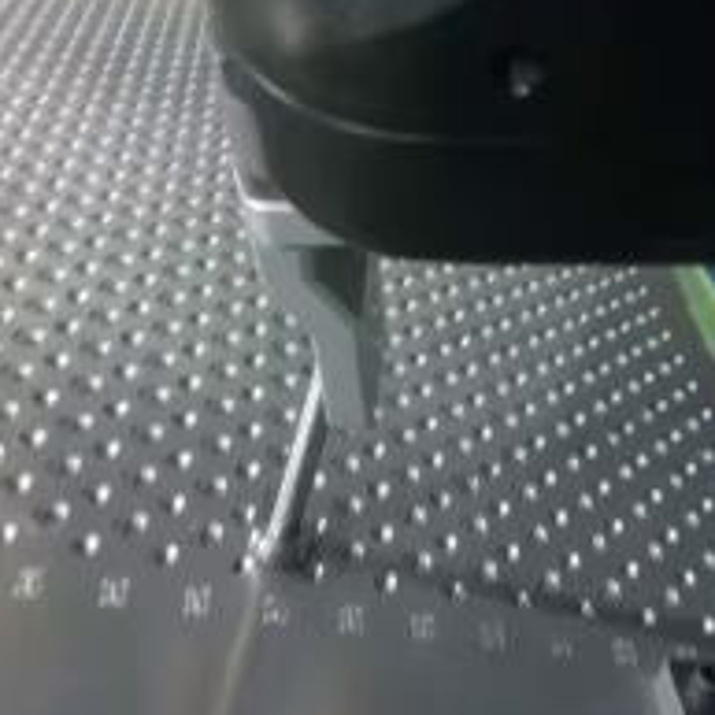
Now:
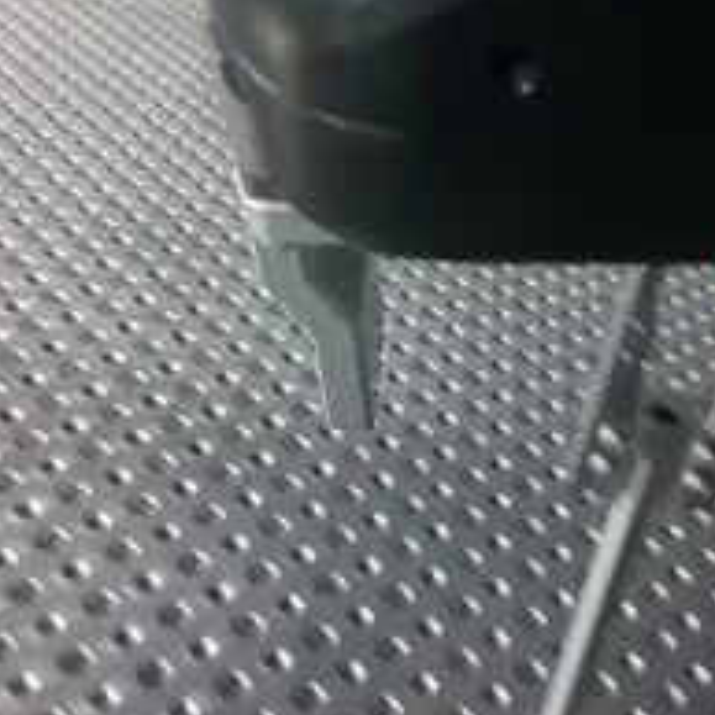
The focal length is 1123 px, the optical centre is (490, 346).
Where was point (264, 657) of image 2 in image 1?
[21, 439]
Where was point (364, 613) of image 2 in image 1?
[122, 410]
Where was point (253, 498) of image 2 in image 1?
[9, 316]
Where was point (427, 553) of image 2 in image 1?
[185, 366]
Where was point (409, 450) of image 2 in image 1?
[168, 286]
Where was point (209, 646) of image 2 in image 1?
out of view
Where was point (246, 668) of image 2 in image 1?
[2, 447]
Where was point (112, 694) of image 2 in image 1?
out of view
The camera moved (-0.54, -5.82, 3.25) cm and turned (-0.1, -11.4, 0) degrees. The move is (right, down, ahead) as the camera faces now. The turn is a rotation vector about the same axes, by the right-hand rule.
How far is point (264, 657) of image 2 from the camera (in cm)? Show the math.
In image 1: (21, 439)
Lens distortion: small
Without the rotation = (21, 439) rotated by (0.1, 11.4, 0) degrees = (266, 432)
Shift in y = 432 - 657 = -225 px
Pixels from centre = 432 - 346 = 86 px
Depth = (focal length · move down - pixels from centre · move ahead) / shift = (1123 · (-5.82) - 86 · 3.25) / (-225) = (-6535.86 - 279.5) / (-225) = -6815.36 / (-225) = 30.3 cm
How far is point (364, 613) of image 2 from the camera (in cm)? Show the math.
In image 1: (122, 410)
Lens distortion: small
Without the rotation = (122, 410) rotated by (0.1, 11.4, 0) degrees = (357, 405)
Shift in y = 405 - 613 = -208 px
Pixels from centre = 405 - 346 = 59 px
Depth = (focal length · move down - pixels from centre · move ahead) / shift = (1123 · (-5.82) - 59 · 3.25) / (-208) = (-6535.86 - 191.75) / (-208) = -6727.61 / (-208) = 32.3 cm
